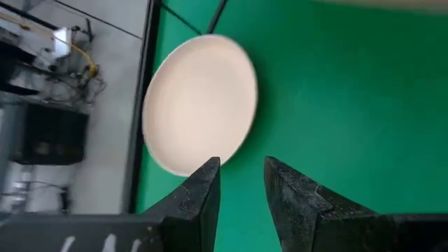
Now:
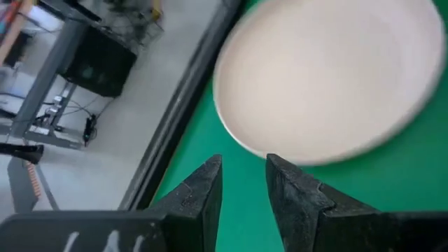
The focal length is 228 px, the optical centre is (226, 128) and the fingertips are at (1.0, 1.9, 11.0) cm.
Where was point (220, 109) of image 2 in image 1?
[155, 155]
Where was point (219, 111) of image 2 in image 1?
[155, 156]
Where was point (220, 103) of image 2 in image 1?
[153, 146]
